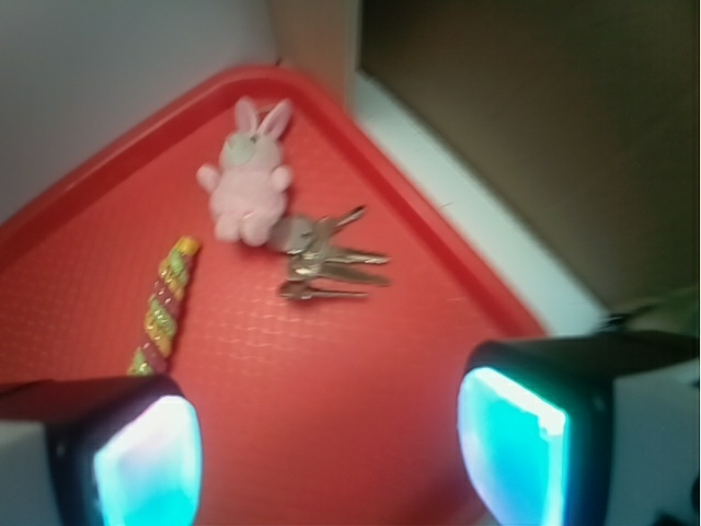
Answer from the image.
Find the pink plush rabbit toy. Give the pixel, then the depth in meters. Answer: x=249, y=176, 0.201 m
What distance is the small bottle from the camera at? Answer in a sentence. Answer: I can't find the small bottle in this picture.
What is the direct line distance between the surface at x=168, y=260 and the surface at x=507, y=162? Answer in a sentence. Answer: I'd say 0.206 m.
